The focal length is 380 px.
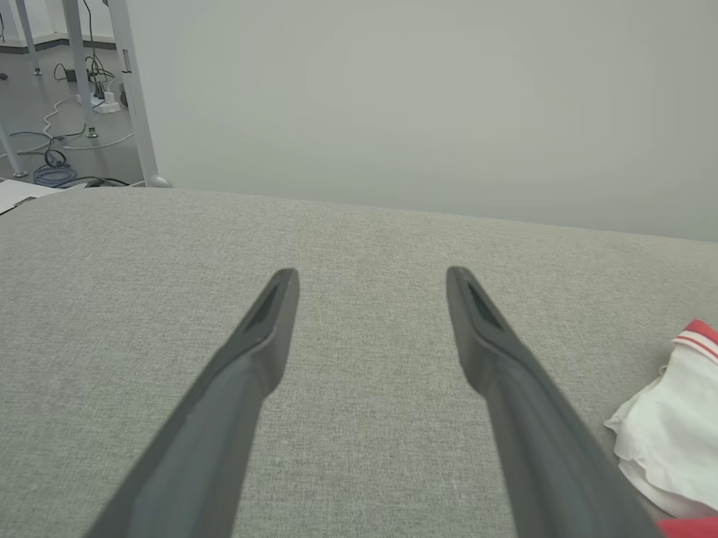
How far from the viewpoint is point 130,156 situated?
127.7cm

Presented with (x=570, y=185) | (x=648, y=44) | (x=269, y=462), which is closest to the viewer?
(x=269, y=462)

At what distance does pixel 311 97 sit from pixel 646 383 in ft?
1.807

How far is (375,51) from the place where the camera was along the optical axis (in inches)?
21.09

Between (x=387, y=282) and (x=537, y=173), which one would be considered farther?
(x=537, y=173)

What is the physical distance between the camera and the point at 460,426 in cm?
22.8

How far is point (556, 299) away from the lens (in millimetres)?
331

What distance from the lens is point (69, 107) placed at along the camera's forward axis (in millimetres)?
1572

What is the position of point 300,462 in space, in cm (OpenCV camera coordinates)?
(-3.1, 10.4, 20.3)

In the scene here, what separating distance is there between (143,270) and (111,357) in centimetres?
8.8

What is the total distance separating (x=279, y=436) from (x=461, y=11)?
1.866 feet

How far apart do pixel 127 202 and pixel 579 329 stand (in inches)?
17.96

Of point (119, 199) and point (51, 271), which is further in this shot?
point (119, 199)

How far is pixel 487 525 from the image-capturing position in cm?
19.1

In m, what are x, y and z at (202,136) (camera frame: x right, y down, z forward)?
(-0.268, -0.227, 0.627)

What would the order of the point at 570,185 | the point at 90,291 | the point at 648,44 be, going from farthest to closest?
the point at 570,185 → the point at 648,44 → the point at 90,291

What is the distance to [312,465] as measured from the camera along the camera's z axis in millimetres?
203

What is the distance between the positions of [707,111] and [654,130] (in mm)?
83

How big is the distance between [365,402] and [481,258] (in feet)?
0.666

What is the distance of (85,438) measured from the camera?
19.8cm

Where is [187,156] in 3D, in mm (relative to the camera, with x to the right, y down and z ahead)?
(-304, -200, 652)

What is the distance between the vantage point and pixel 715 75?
1.775 feet

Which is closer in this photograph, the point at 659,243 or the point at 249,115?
the point at 659,243
